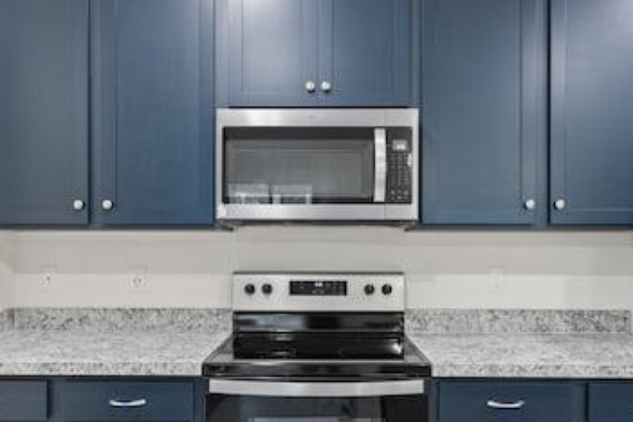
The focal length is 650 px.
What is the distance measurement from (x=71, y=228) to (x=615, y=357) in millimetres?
2139

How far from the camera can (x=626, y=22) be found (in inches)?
102

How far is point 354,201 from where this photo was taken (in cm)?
253

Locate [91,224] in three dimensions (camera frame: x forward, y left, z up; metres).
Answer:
(2.64, 0.91, -0.06)

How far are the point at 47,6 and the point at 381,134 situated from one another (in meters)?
1.43

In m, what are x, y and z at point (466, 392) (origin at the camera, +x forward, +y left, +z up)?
(2.18, -0.51, -0.62)

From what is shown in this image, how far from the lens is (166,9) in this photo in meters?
2.66

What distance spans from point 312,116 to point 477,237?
953mm

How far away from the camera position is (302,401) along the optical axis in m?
2.16

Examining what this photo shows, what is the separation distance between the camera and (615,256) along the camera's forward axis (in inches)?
114

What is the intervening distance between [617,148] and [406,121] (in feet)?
2.76

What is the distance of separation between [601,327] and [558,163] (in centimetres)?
83

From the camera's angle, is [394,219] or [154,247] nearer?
[394,219]

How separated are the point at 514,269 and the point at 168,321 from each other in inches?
62.3

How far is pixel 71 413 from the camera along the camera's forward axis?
86.7 inches

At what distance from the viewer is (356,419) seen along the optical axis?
216 cm

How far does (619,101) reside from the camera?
256 centimetres

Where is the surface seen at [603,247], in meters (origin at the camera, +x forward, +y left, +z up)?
(2.90, -1.29, -0.17)

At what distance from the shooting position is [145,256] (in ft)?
9.77
